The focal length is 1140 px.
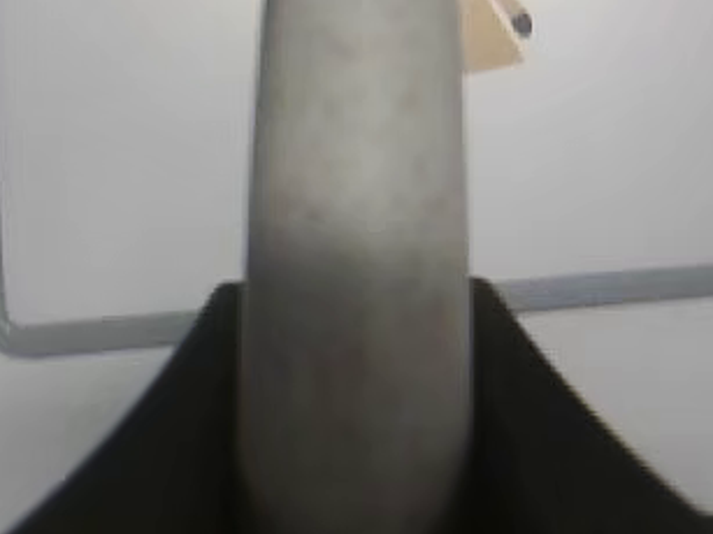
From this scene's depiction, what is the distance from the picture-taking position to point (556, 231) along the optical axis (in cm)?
29.1

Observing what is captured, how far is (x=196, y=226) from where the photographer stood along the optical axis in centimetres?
29.1

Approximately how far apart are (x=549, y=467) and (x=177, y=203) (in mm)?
218

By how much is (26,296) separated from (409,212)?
22.2 cm

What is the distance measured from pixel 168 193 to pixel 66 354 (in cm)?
5.0

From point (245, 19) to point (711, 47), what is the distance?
0.12 meters

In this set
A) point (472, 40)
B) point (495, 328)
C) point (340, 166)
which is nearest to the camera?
point (340, 166)

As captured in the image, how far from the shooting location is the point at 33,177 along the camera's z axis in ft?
0.95

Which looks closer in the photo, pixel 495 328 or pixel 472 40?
pixel 495 328

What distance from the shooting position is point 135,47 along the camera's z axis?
0.938ft

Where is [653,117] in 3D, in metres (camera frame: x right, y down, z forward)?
(0.076, -0.038, 0.288)

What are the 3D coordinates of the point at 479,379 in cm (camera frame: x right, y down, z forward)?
(1.1, 1.0, 9.9)

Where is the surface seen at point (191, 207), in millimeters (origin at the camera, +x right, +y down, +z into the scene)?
(-42, -15, 290)

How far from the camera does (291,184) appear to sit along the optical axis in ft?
0.29

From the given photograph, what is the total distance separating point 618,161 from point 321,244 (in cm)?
21.4

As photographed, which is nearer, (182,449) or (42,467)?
(182,449)

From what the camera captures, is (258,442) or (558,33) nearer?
(258,442)

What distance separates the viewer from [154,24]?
0.936ft

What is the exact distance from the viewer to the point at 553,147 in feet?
0.95

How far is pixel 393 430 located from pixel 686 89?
0.22 m

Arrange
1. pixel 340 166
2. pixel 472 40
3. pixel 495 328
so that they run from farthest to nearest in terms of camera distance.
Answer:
pixel 472 40, pixel 495 328, pixel 340 166

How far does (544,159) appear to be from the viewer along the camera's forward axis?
289 mm

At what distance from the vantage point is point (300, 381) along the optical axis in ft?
0.29
